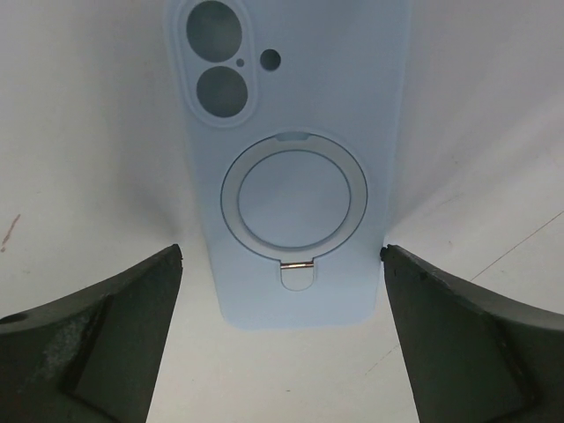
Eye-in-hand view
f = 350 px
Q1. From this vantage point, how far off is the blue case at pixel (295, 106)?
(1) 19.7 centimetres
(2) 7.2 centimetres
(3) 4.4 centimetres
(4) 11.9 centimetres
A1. 4

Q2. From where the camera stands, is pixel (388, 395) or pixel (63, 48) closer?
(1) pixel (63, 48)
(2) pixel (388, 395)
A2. 1

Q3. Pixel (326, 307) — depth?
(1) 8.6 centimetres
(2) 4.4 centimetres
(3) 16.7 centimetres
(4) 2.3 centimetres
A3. 3

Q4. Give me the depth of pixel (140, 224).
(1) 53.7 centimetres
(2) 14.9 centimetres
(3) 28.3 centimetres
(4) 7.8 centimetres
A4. 2

